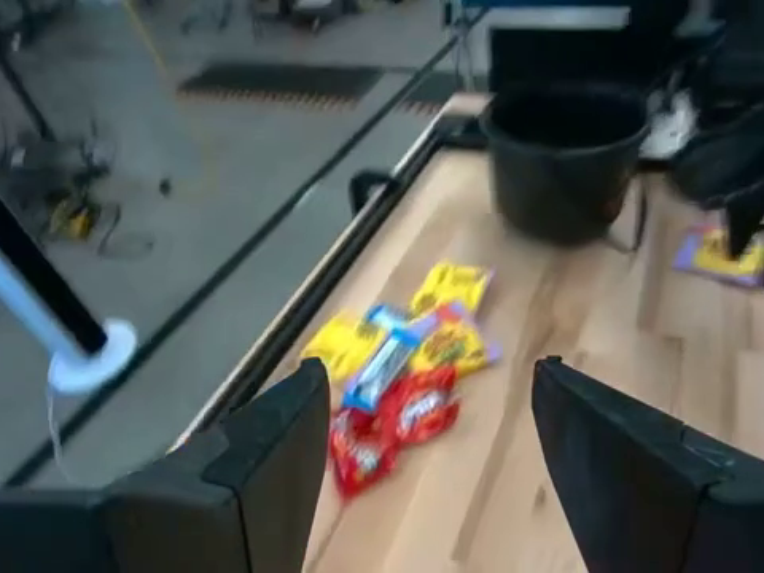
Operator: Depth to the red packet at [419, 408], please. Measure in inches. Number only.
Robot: 17.7
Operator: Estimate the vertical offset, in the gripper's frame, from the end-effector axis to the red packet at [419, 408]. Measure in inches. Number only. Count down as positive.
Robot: +7.6
